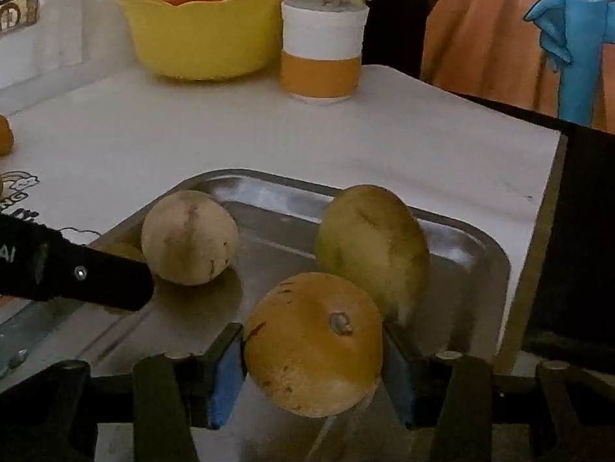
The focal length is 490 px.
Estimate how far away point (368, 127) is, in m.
0.423
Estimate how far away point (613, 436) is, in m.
0.059
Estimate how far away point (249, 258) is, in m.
0.265
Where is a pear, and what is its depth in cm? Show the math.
Location: (374, 248)
Opposite edges: (326, 206), (426, 287)
Apparent span = sqrt((426 - 326)**2 + (287 - 206)**2) = 129 px
Physical span ~ 5.8 cm
Distance = focal length * physical span / apparent span = 490 * 5.8 / 129 = 22.0 cm
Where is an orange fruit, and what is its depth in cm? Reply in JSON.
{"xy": [315, 343], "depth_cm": 11.9}
